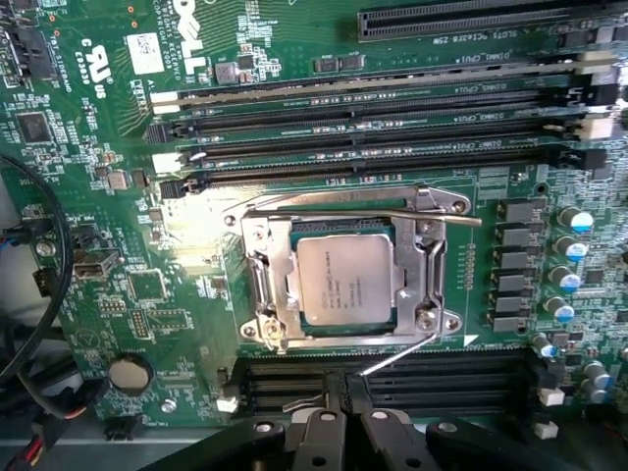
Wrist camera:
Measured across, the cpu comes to 4.0 cm.
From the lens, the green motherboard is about 16.5 cm away.
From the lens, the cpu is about 16.5 cm away.
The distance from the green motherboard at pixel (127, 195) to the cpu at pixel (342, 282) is 10.0 cm.
